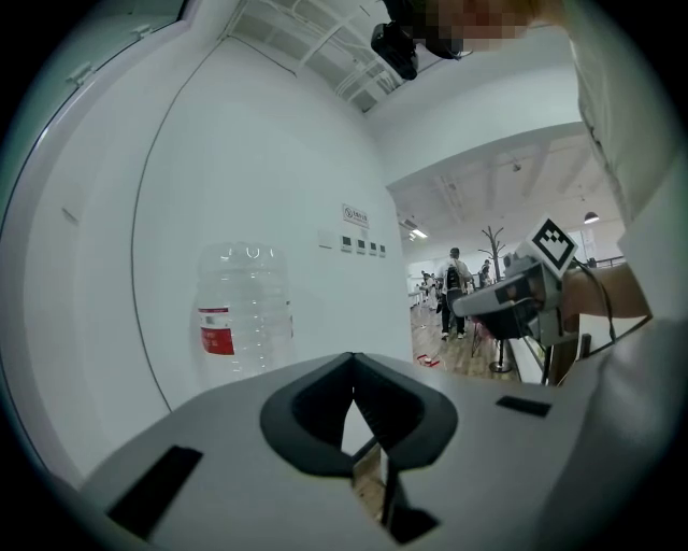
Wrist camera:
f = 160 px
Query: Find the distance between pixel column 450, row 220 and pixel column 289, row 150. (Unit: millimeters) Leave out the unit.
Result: 6495
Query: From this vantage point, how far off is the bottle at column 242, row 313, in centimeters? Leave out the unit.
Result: 31.5
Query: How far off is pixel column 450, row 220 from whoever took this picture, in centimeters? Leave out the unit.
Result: 537.0
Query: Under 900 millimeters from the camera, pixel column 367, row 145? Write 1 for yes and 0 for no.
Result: 0
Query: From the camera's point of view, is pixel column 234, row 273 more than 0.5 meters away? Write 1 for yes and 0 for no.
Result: 0
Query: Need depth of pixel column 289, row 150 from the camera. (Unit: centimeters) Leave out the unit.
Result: 72.8
